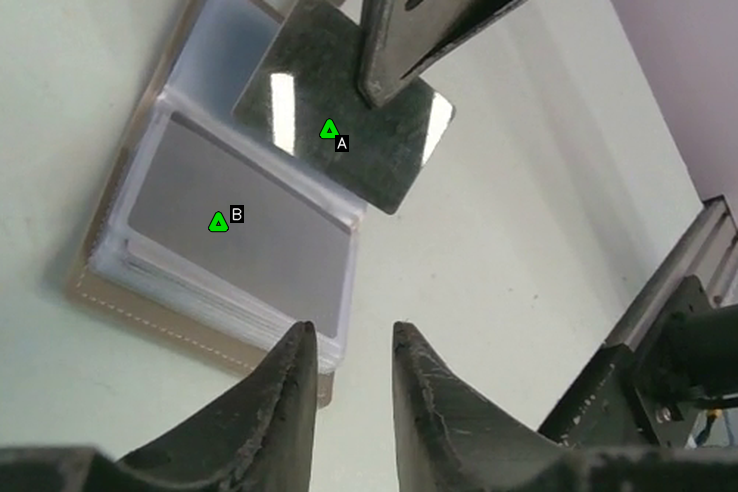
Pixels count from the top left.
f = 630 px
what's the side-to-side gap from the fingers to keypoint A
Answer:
Estimate: 1.0 cm to the left.
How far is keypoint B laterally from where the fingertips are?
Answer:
About 4.6 cm to the left.
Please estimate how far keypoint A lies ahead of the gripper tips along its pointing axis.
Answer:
It's 11.4 cm.
